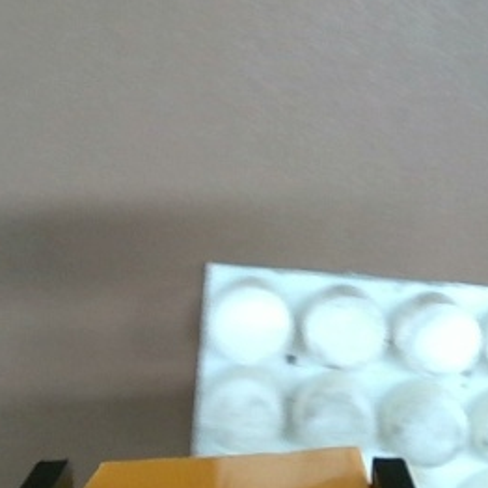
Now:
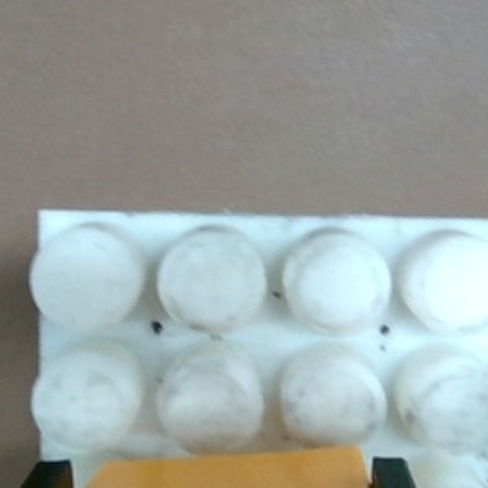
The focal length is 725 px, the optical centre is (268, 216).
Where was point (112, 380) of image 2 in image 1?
[267, 403]
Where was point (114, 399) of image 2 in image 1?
[267, 417]
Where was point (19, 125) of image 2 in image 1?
[196, 198]
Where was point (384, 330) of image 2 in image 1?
[467, 374]
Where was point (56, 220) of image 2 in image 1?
[221, 273]
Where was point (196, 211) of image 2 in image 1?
[329, 272]
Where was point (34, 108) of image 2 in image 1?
[209, 186]
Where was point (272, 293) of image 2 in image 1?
[388, 341]
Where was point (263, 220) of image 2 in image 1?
[381, 283]
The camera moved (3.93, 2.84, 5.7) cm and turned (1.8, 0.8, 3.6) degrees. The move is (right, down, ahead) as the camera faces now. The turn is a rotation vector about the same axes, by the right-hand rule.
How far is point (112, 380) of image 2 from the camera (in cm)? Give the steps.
Match in image 1: (267, 403)
Lens distortion: small
With the camera's turn undone = (267, 403) rotated by (-1.8, -0.8, -3.6) degrees = (269, 427)
Parallax in x = 269 − 112 = 157 px
Pixels from centre = 269 − 268 = 1 px
Depth = (focal length × move right − pixels from centre × move ahead) ÷ parallax = (725 × 3.93 − 1 × 5.7) ÷ 157 = (2849.25 − 5.7) ÷ 157 = 2843.55 ÷ 157 = 18.1 cm
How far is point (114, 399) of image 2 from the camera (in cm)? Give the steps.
Match in image 1: (267, 417)
Lens distortion: small
With the camera's turn undone = (267, 417) rotated by (-1.8, -0.8, -3.6) degrees = (270, 442)
Parallax in x = 270 − 114 = 156 px
Pixels from centre = 270 − 268 = 2 px
Depth = (focal length × move right − pixels from centre × move ahead) ÷ parallax = (725 × 3.93 − 2 × 5.7) ÷ 156 = (2849.25 − 11.4) ÷ 156 = 2837.85 ÷ 156 = 18.2 cm
